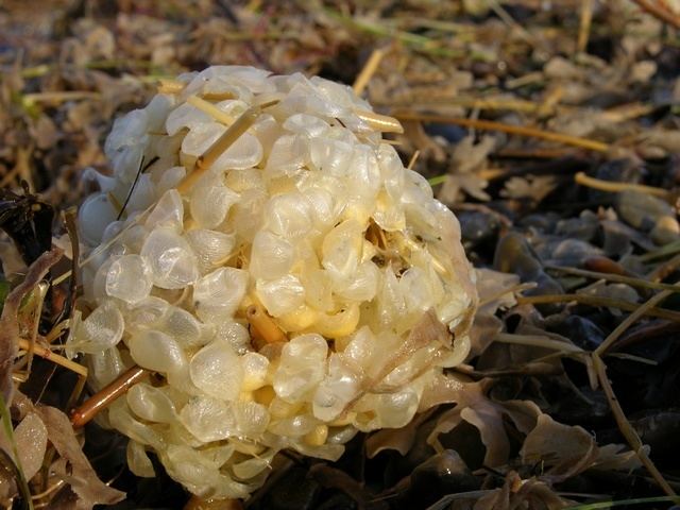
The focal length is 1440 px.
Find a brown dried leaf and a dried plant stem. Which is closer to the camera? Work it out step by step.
Brown dried leaf: at (486, 420), depth ≈ 25.3 cm
Dried plant stem: at (507, 129), depth ≈ 38.6 cm
Compare the depths: 25.3 < 38.6
Answer: brown dried leaf
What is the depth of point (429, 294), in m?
0.241
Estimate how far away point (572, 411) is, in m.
0.266
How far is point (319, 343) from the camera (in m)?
0.233
